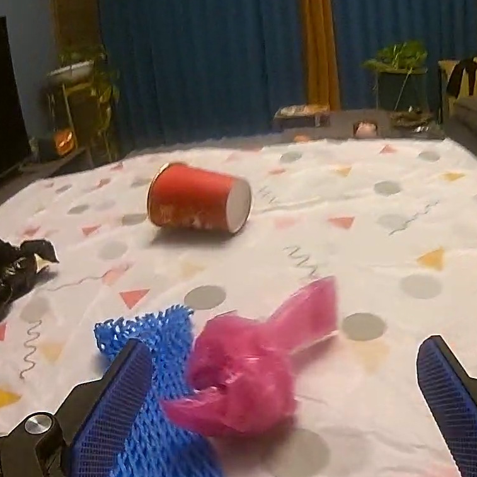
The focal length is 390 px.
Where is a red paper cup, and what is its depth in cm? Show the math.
Pixel: (184, 195)
Endpoints: (148, 192), (251, 202)
Size in the image = √((251 − 148)² + (202 − 192)²) = 103 px
Real size ≈ 9.8 cm
Depth = focal length × real size / size in the image = 390 × 9.8 / 103 = 37.1 cm
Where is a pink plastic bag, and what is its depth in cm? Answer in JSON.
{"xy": [240, 373], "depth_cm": 16.0}
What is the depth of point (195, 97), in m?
3.025
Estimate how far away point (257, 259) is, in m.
0.319
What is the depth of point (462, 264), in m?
0.284
